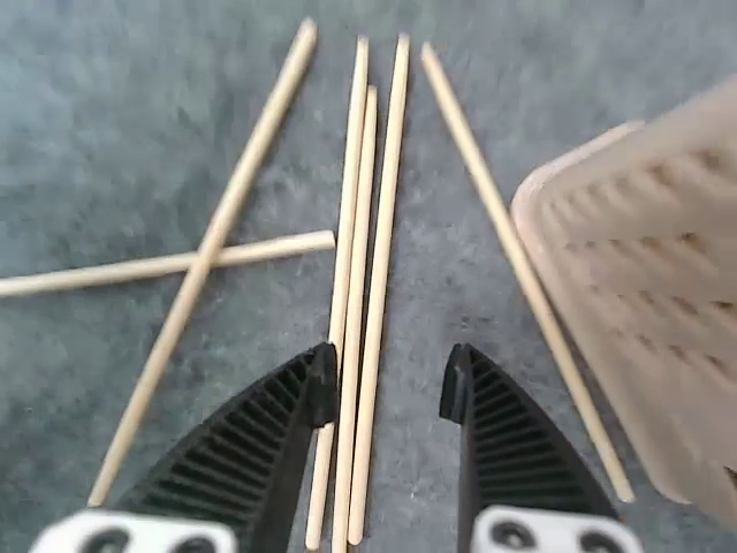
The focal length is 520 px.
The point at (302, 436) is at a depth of 11 cm.
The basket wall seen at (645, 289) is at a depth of 13 cm.
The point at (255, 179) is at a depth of 20 cm.
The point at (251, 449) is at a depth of 9 cm.
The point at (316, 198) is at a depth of 20 cm.
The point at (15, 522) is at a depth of 19 cm.
